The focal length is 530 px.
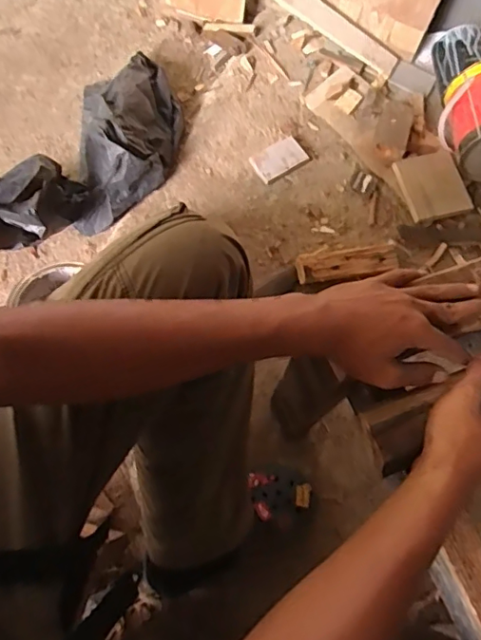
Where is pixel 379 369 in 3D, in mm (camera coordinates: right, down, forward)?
(113, 39, 439)

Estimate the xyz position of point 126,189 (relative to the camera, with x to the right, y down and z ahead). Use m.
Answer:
(-0.194, -0.224, 0.893)

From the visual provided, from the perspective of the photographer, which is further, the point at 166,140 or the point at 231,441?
the point at 166,140

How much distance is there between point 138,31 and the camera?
1.10 metres

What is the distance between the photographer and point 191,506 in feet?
2.04

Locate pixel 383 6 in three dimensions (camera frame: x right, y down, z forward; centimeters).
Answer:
(28.1, -61.9, 101.2)

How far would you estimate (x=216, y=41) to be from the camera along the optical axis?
1.09m

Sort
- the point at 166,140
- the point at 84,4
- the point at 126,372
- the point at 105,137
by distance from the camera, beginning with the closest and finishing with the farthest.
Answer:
the point at 126,372, the point at 105,137, the point at 166,140, the point at 84,4

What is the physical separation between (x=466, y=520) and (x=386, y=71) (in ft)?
3.00

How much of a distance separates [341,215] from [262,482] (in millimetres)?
494

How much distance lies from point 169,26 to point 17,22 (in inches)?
12.64

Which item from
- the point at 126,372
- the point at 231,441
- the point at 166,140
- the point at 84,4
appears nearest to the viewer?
the point at 126,372

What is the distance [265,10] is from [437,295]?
0.92 m

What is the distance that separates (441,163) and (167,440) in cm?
77.0

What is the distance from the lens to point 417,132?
1.01 m

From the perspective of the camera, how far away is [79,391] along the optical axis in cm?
40.0

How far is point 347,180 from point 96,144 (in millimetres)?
459

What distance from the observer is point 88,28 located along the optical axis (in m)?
1.10

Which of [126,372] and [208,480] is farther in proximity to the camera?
[208,480]

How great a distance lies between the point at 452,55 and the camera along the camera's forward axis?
3.277 ft

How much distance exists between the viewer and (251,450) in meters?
0.80

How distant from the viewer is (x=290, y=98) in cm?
103.8

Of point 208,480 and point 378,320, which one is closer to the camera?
point 378,320
